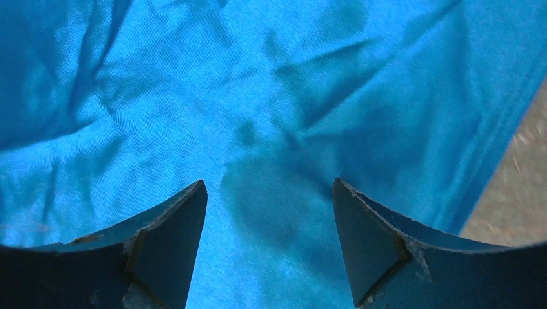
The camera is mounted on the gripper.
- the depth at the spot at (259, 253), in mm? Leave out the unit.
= 170
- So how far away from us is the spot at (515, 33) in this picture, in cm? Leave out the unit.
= 12.8
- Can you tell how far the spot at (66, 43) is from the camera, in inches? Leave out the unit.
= 7.0
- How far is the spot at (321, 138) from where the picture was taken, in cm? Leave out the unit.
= 15.3
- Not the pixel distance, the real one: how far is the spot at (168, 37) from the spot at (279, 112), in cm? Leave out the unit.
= 8.1
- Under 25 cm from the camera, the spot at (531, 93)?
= Yes.
